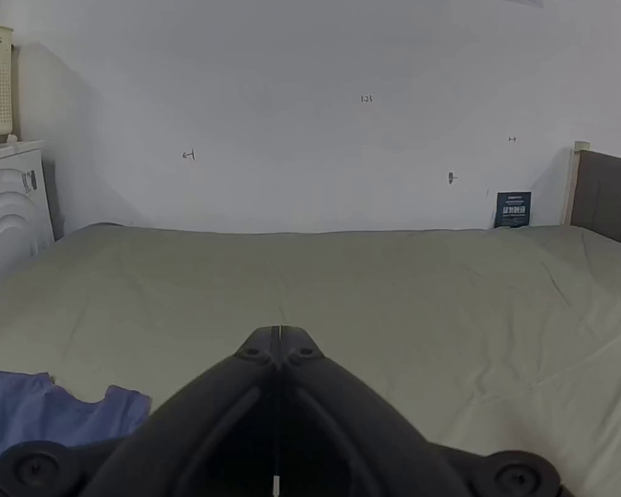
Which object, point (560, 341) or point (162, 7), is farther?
point (162, 7)

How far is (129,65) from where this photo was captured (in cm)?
103.6

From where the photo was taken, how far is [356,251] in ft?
3.414

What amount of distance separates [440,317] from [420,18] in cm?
99.9

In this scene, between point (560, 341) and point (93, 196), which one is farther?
point (93, 196)

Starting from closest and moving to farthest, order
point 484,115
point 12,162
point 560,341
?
point 560,341 < point 12,162 < point 484,115

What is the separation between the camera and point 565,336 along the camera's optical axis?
0.599 meters

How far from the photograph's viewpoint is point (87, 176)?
1.187 m

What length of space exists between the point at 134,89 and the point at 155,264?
678 mm

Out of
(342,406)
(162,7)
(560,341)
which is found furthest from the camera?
(162,7)

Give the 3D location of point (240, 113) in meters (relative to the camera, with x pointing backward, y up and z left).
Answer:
(-1.126, 0.462, 0.241)

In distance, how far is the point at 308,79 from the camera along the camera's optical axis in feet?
3.579

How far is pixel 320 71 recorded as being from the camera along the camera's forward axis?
1.082m

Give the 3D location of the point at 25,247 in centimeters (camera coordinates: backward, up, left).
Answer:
(-97.1, -4.3, 99.9)

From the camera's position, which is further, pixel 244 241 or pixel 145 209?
pixel 145 209

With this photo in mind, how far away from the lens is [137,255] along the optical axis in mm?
949

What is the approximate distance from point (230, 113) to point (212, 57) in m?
0.212

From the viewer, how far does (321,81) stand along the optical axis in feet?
3.592

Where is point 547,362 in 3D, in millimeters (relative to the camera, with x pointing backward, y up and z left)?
(-547, -229, -438)

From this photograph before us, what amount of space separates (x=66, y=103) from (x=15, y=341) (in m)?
1.014

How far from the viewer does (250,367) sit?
0.092 m

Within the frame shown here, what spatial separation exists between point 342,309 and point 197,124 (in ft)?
2.711

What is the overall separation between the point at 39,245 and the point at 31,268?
35.1 centimetres
